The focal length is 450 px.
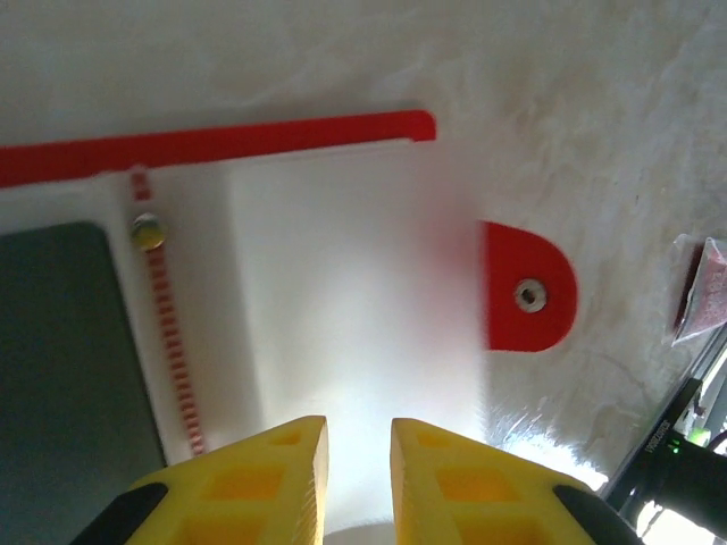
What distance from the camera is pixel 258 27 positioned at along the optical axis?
0.294ft

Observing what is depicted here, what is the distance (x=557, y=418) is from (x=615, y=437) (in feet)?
0.378

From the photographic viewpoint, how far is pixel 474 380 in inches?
6.79

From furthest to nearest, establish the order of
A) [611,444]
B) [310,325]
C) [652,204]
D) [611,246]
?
[611,444] > [652,204] > [611,246] > [310,325]

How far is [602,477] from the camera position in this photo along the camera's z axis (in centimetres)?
31.7

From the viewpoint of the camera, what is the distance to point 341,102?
10.6 centimetres

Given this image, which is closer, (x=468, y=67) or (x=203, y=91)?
(x=203, y=91)

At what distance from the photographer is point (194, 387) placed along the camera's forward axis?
9.5 cm

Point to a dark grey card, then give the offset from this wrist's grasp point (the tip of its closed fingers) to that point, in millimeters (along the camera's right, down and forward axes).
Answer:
[57,376], offset (-53, -17, -17)

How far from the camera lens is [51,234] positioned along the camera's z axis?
0.072 meters

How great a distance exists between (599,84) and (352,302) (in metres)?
0.150

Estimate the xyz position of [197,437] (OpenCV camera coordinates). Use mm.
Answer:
(-35, 35, 97)

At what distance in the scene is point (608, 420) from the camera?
11.59 inches

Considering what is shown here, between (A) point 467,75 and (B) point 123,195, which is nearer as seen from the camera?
(B) point 123,195

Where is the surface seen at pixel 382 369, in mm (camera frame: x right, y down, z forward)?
(8, 28, 134)

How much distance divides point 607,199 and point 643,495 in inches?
11.87

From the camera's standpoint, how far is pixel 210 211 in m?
0.088

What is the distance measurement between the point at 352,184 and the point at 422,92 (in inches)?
1.42
